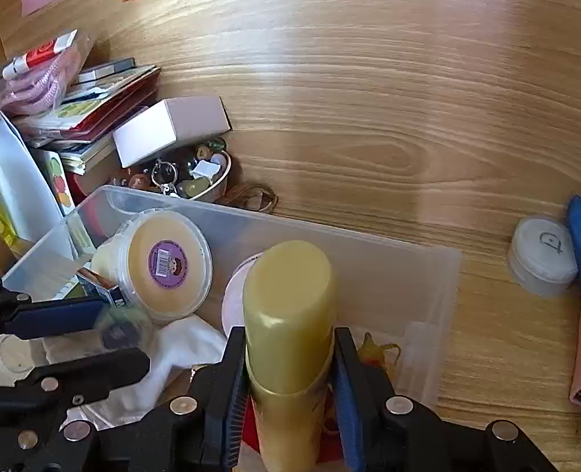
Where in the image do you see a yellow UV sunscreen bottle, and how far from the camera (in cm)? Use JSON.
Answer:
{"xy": [287, 347], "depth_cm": 8.6}

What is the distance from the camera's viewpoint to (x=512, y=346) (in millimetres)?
193

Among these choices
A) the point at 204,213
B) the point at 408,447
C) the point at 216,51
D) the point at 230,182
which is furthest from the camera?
the point at 230,182

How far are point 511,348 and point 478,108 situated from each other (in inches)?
6.63

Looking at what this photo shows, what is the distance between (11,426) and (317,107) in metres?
0.277

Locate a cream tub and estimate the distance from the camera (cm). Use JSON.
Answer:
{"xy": [166, 274], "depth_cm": 19.7}

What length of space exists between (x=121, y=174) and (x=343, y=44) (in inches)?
8.49

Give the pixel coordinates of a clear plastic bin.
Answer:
(429, 274)

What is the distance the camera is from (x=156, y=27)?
0.262 metres

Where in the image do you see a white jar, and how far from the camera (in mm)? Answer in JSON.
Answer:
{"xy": [544, 256], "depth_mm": 214}

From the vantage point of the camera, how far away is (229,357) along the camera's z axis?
9.9 cm

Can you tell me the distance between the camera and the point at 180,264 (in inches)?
8.08

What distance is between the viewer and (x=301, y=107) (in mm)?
272

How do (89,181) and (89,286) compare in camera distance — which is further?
(89,181)

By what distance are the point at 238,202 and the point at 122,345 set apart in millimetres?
191

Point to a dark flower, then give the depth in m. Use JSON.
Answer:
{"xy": [122, 327], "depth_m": 0.161}

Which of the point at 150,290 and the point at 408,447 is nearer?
the point at 408,447

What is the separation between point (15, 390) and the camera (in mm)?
86

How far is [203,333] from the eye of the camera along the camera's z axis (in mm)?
182

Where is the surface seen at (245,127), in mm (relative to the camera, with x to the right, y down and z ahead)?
(-40, -96, 301)

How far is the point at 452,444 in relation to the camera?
0.212ft

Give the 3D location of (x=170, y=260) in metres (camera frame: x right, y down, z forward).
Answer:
(-0.071, 0.014, 0.201)
